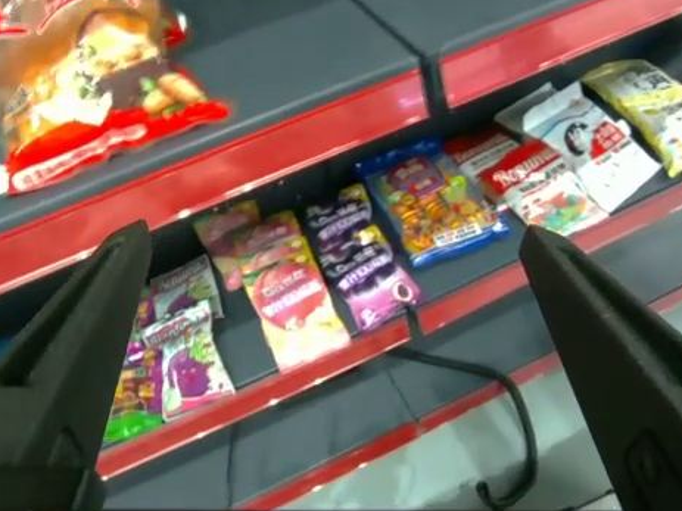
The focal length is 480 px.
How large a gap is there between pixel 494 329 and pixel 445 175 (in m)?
0.458

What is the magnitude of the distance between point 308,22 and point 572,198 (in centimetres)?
54.4

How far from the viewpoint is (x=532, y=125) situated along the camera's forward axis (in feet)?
2.830

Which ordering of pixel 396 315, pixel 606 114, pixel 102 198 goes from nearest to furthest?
1. pixel 102 198
2. pixel 396 315
3. pixel 606 114

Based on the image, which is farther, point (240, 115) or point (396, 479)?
point (396, 479)

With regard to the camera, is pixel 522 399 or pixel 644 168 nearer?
pixel 644 168

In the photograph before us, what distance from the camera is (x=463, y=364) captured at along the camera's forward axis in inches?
42.78

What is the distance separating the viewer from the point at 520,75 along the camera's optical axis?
1.386ft

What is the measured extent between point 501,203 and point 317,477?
651 millimetres

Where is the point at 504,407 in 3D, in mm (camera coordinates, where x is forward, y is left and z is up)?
(1116, -363, -341)

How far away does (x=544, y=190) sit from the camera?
2.642 feet

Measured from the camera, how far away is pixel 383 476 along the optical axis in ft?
3.425

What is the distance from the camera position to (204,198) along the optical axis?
1.221ft

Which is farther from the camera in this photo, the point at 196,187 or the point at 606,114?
the point at 606,114

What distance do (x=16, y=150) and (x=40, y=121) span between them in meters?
0.031

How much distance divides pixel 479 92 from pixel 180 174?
10.02 inches

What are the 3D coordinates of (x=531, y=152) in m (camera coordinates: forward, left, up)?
(0.838, -0.313, 0.171)

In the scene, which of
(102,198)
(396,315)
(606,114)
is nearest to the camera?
(102,198)

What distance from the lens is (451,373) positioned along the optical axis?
42.63 inches

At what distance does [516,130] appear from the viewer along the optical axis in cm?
88.0

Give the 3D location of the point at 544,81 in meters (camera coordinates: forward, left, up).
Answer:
(0.963, -0.384, 0.331)

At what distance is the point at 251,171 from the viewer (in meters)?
0.377

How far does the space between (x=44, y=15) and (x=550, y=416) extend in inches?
45.22
